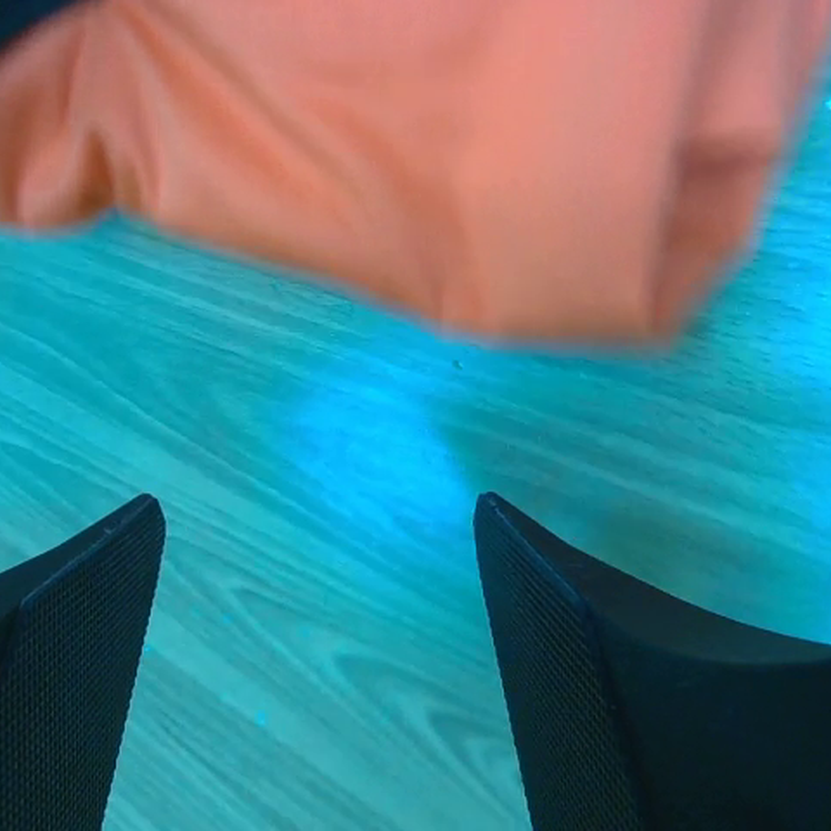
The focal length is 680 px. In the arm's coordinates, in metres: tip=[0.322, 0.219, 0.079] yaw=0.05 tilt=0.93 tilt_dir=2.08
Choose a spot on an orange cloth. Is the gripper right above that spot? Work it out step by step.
Orange cloth: at (135, 111)
Spot straight below the gripper: (427, 472)
Error right in the picture ≈ -0.074 m
Error up in the picture ≈ 0.106 m
Picture right, in the arm's axes = (cos(yaw), sin(yaw)) = (cos(0.05), sin(0.05)) = (0.999, 0.050)
Picture up, in the arm's axes = (-sin(yaw), cos(yaw)) = (-0.050, 0.999)
Move = error right · picture right + error up · picture up = -0.074 · (0.999, 0.050) + 0.106 · (-0.050, 0.999) = (-0.079, 0.102) m
New position = tip + move = (0.322, 0.219) + (-0.079, 0.102) = (0.243, 0.321) m
Length of the move = √((-0.079)² + 0.102²) = 0.129 m
Lined up (within 0.02 m)? 0.129 ≥ 0.02, so no
